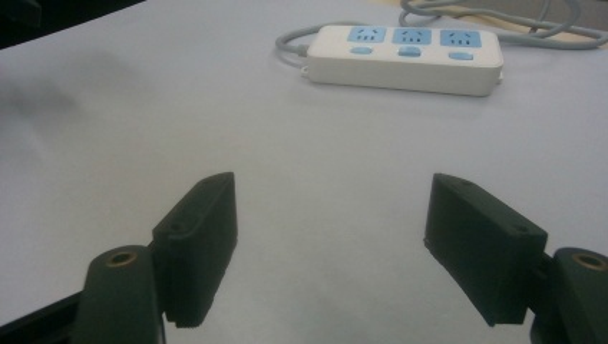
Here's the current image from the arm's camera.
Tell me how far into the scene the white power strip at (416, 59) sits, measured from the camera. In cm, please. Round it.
It's 26 cm away.

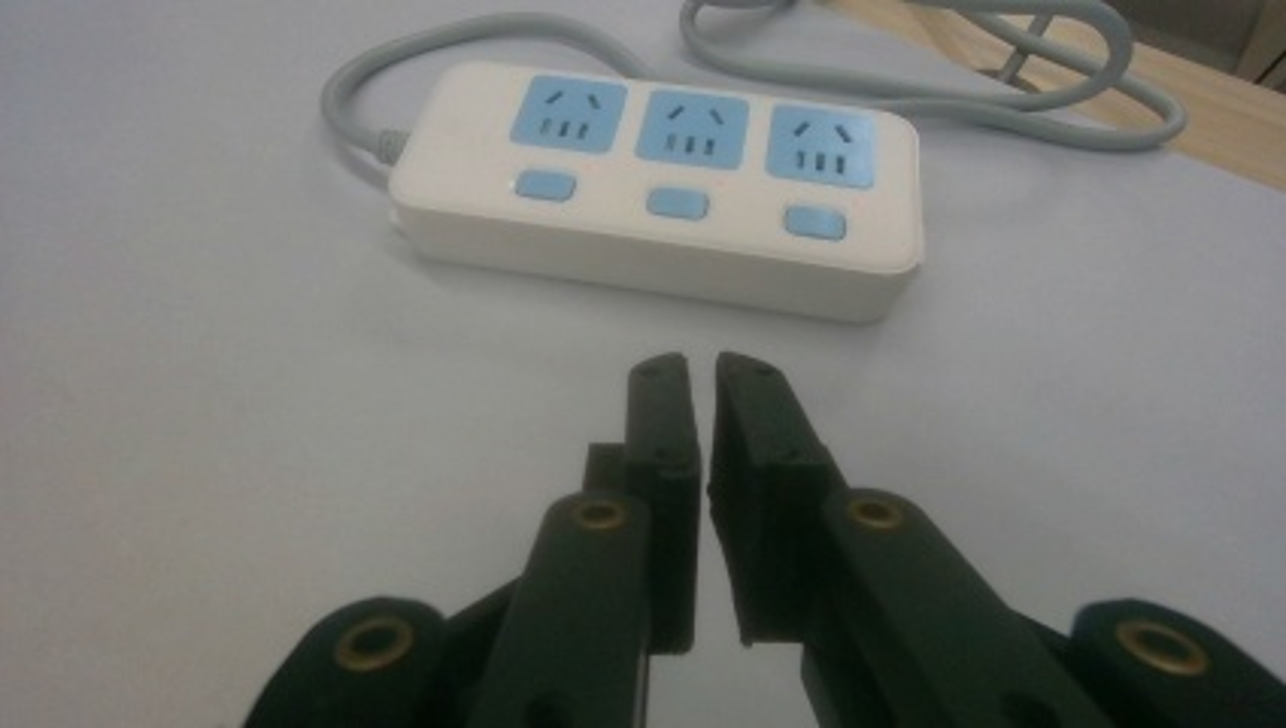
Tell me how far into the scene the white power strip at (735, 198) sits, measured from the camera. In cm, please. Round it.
It's 20 cm away.

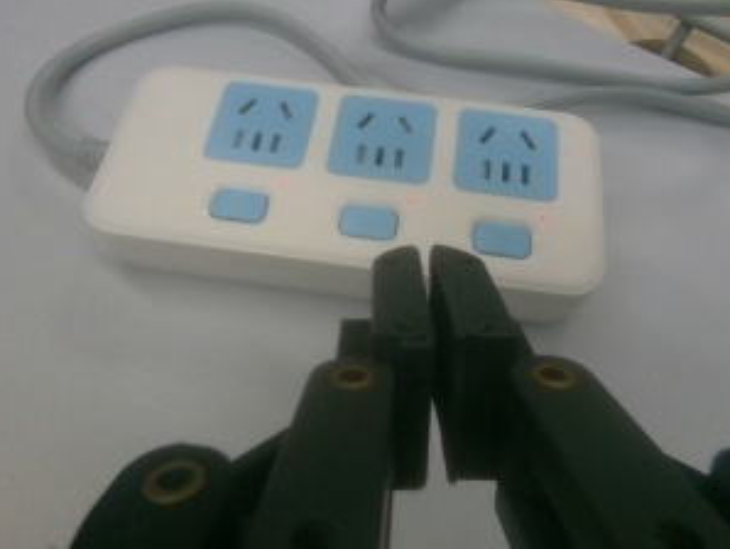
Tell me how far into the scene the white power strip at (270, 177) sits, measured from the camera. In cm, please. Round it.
It's 17 cm away.

